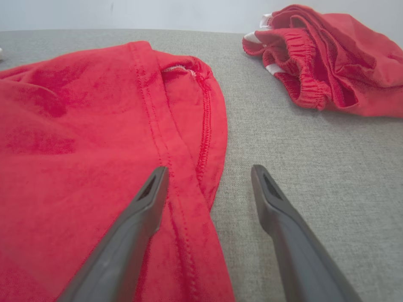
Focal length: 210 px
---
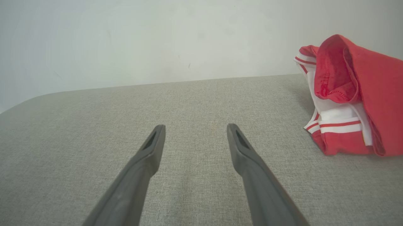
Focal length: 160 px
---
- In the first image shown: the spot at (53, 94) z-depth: 6 inches
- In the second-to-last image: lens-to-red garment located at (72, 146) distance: 5 inches
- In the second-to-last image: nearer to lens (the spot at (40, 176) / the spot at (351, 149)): the spot at (40, 176)
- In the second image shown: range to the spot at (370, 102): 6 inches
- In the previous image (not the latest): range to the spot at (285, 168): 5 inches
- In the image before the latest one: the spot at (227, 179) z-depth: 5 inches
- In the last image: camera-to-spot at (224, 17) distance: 19 inches
